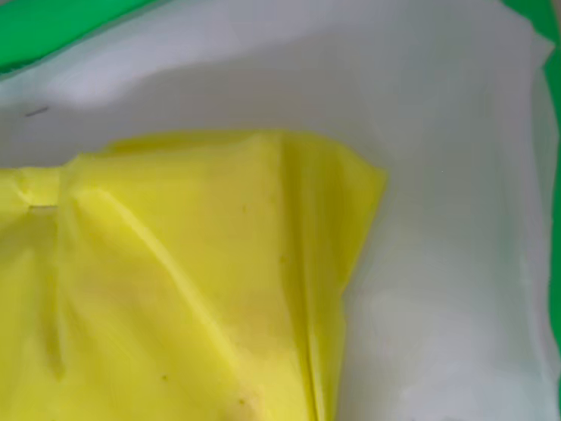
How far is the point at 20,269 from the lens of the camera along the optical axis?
17.4 cm

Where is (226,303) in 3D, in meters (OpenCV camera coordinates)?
(-0.015, 0.025, 0.144)

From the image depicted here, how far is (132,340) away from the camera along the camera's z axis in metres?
0.15

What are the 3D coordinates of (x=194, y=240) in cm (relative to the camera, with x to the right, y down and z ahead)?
(-2.4, 0.9, 14.7)

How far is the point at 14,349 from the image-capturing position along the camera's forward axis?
17.2 cm

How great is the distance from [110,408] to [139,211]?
2.27 inches

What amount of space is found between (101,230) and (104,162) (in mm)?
19

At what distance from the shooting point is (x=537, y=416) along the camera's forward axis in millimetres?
121

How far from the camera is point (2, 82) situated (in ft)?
0.72

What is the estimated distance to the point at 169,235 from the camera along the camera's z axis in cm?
15.0

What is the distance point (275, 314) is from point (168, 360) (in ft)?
0.12

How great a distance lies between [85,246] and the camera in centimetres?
15.9

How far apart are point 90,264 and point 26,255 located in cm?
3.1

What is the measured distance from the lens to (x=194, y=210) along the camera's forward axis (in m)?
0.15

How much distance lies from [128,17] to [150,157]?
5.9 cm

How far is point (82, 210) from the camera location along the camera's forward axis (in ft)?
0.52

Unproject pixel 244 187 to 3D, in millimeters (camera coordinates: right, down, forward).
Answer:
(-9, -5, 141)
